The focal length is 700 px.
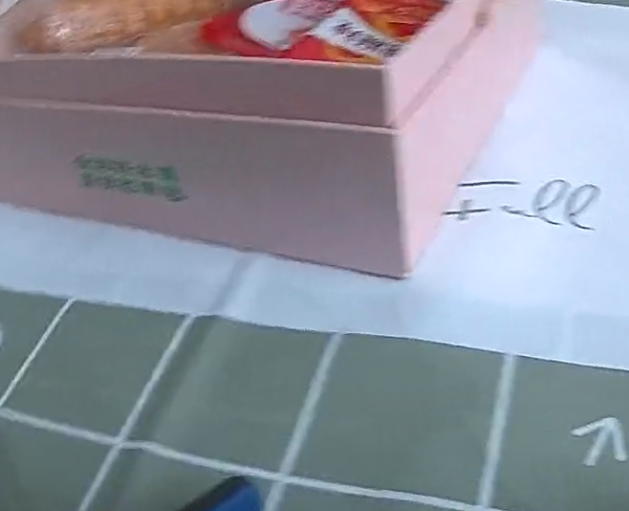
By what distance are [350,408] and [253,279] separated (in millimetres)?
60

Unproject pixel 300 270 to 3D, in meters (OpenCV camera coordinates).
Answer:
(-0.004, 0.004, 0.219)

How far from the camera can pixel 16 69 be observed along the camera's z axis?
0.227m

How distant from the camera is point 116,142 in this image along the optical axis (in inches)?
8.67

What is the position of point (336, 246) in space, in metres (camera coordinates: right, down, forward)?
(0.006, -0.003, 0.209)

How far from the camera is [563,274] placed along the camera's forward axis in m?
0.202

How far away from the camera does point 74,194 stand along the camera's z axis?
252mm

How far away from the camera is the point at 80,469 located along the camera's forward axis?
0.174 m

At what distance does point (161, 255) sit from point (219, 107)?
0.208ft

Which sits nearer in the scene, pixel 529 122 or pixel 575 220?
pixel 575 220

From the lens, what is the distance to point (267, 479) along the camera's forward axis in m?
0.162

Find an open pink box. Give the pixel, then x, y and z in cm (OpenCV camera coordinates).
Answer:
[245,155], at (-2.0, -2.8, 20.0)

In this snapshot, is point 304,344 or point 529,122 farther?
point 529,122

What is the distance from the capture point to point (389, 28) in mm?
252

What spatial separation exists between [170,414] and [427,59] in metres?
0.117

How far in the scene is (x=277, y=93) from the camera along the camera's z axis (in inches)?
7.28

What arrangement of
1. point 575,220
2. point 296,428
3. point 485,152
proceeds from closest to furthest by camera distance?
1. point 296,428
2. point 575,220
3. point 485,152

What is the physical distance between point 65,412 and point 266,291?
0.070m
